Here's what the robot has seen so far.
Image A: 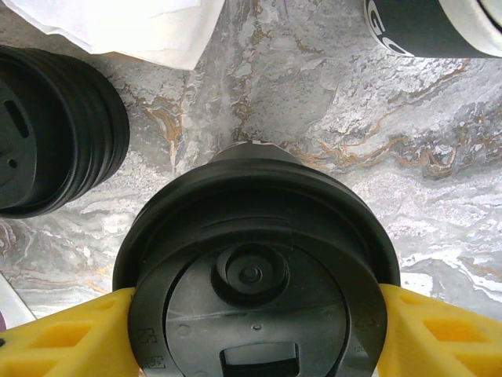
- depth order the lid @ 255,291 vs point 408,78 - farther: Point 408,78
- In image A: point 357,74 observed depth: 7.6in
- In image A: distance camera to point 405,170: 8.3in
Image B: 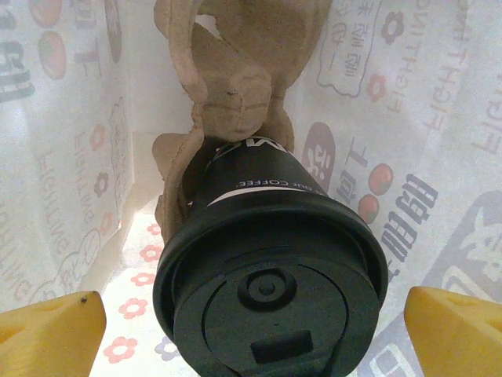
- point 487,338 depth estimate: 2.5in
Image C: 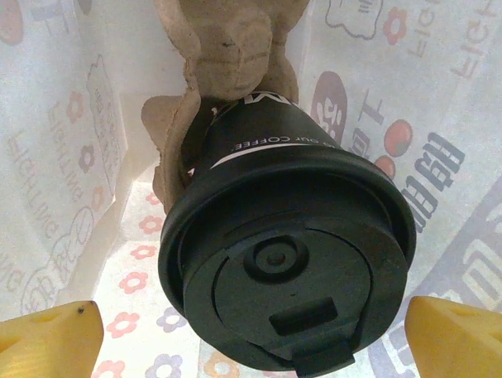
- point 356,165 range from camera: 3.6in
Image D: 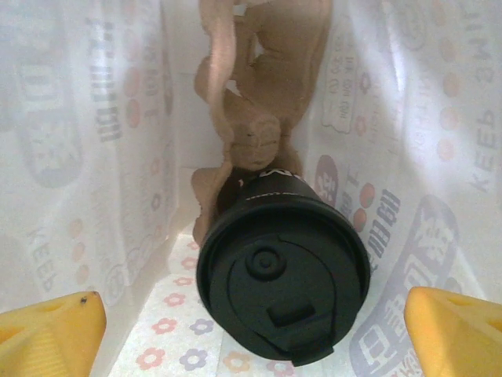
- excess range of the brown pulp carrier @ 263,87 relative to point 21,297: 4.9in
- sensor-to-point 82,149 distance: 4.8in
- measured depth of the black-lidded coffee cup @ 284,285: 5.3in
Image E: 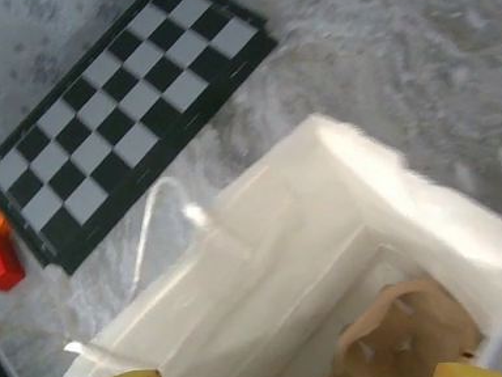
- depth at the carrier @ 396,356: 16.3in
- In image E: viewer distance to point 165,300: 8.9in
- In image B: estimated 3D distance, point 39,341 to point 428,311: 3.8in
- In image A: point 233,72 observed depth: 7.6in
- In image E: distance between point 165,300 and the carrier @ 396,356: 10.4in
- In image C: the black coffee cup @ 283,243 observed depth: 3.6in
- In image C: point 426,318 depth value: 3.3in
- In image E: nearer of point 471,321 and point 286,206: Point 286,206
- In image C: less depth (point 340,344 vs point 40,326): Point 40,326
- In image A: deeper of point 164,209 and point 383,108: Point 383,108
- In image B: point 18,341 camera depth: 2.5in
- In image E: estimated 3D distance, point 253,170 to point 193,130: 14.5in
